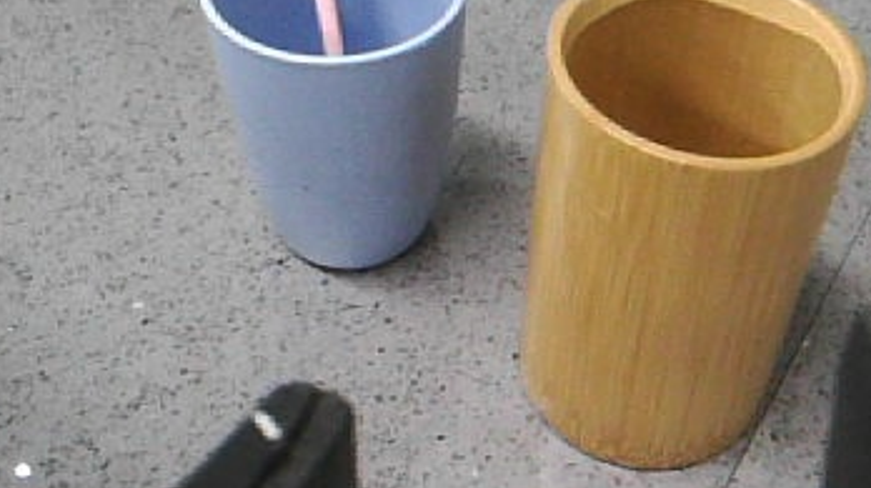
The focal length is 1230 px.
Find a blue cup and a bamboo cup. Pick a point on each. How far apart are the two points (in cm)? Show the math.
Blue cup: at (344, 131), depth ≈ 35.7 cm
Bamboo cup: at (704, 91), depth ≈ 36.4 cm
Gap across the image ≈ 10.6 cm
Depth gap = 36.4 - 35.7 = 0.7 cm
Straight-line distance = √(gap across the image² + depth gap²) = √(10.6² + 0.7²) = 10.6 cm
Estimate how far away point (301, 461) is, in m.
0.097
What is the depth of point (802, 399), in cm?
39.5
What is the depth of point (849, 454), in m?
0.105
